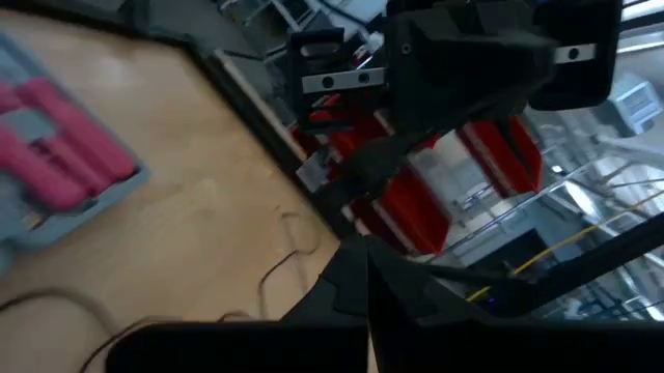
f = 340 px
1. Order the spot at pixel column 294, row 47 and the spot at pixel column 171, row 116 by distance to the camera: which is closest?
The spot at pixel column 294, row 47.
2. How far does the camera sit from the spot at pixel column 551, row 140?
129.4 inches.
3. Report the depth value at the spot at pixel column 568, row 66.
7.9 inches.
4. The spot at pixel column 33, row 281 — depth?
7.5 inches.
5. what is distance of the spot at pixel column 76, row 355 to the camera
7.3 inches.
6. Checking: how far is the spot at pixel column 237, row 169 from my camera right now?
18.4 inches.
7. Work out how far the spot at pixel column 171, row 116 is from the spot at pixel column 237, row 169.
4.1 inches.
